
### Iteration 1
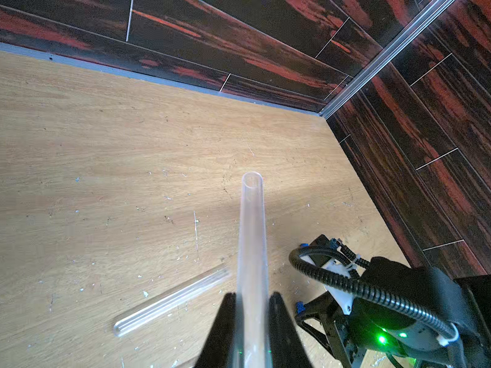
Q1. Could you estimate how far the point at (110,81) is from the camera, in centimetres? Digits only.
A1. 37.4

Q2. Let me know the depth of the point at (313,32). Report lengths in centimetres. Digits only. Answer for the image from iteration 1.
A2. 49.7


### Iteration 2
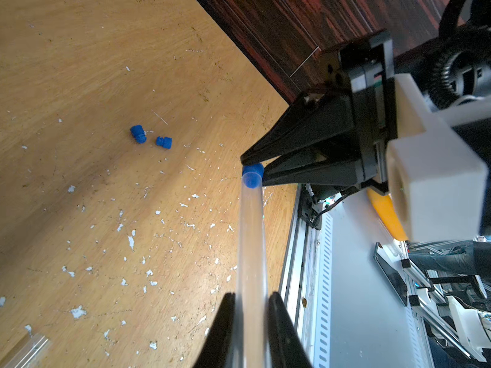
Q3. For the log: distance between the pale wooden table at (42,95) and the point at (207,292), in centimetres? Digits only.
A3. 30.1

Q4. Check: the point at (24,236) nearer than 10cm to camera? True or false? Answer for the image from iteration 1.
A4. False

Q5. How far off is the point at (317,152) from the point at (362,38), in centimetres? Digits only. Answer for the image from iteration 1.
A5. 31.9

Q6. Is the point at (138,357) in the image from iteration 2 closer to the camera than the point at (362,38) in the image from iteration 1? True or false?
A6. True

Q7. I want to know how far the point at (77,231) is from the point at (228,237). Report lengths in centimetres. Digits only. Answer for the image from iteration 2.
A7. 18.9

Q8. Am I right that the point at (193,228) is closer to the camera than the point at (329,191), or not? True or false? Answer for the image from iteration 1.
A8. True

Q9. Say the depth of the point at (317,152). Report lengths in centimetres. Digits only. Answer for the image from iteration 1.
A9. 67.7

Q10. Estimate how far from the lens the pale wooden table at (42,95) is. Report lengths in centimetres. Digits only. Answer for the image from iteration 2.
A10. 24.8

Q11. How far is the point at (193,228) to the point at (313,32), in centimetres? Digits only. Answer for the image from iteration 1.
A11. 50.5

